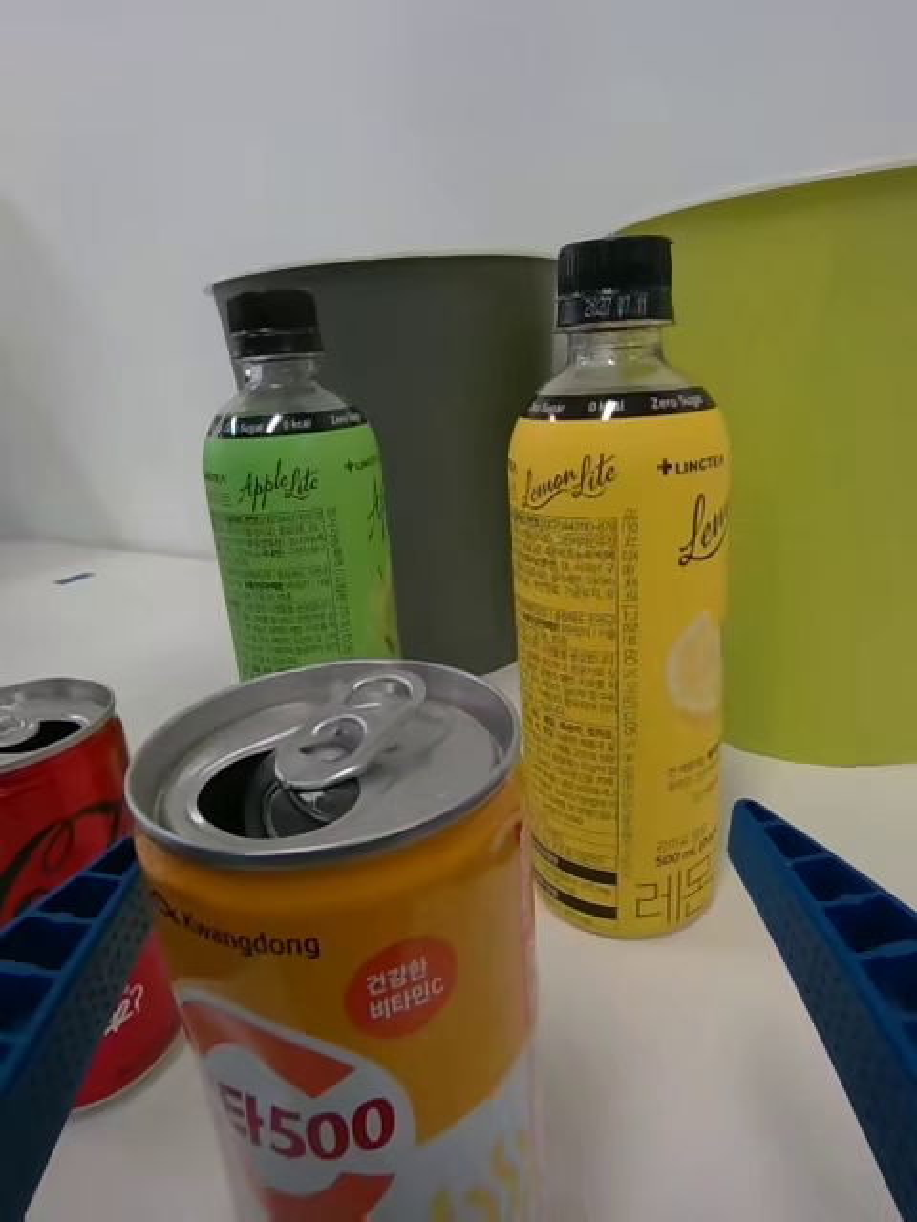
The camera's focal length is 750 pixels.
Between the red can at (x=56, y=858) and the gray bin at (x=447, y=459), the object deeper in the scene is the gray bin.
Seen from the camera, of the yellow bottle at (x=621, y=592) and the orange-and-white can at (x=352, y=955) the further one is the yellow bottle.
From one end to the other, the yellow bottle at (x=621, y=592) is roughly 20.7 cm.
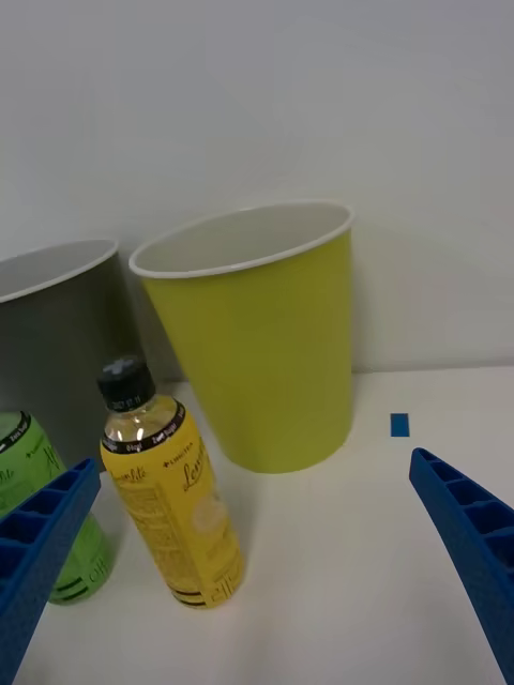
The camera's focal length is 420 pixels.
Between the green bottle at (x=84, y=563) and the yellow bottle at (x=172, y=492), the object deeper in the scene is the green bottle.
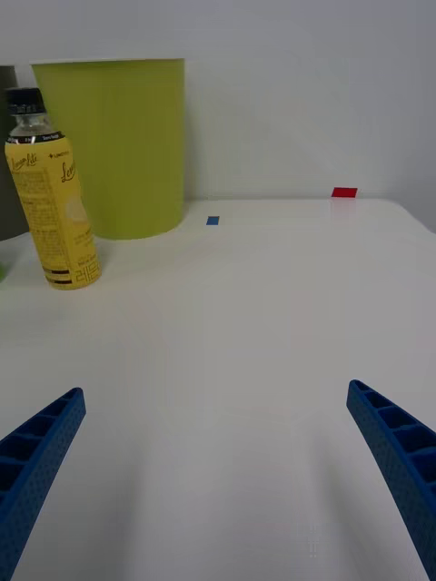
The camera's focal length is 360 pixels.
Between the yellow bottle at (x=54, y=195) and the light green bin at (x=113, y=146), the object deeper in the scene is the light green bin.
